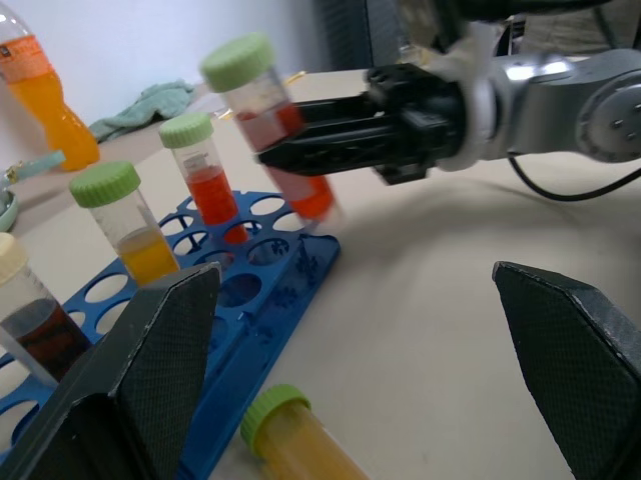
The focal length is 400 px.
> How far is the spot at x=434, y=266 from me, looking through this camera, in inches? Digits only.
10.5
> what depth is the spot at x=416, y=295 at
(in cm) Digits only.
25.0
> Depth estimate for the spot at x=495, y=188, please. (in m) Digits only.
0.331
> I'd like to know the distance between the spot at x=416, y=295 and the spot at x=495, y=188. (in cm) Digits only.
14.2
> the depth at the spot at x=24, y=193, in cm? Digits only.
55.0
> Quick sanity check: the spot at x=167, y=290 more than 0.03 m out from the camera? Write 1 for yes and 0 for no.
1
